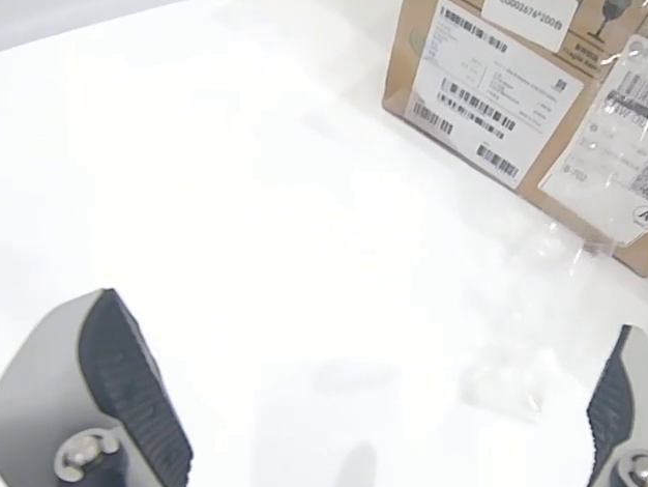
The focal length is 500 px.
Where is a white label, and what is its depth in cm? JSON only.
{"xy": [487, 95], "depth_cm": 31.8}
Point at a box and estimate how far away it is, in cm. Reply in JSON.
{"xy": [551, 16], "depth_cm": 25.9}
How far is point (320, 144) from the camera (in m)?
0.356
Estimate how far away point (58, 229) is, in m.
0.293
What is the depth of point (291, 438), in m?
0.264
